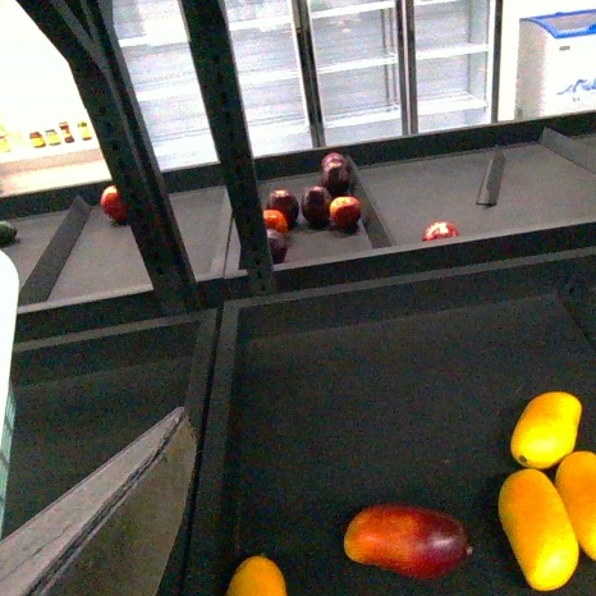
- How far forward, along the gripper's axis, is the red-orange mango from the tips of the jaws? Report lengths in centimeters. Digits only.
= 24
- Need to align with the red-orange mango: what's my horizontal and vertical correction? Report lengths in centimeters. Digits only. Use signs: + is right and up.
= (+5, -37)
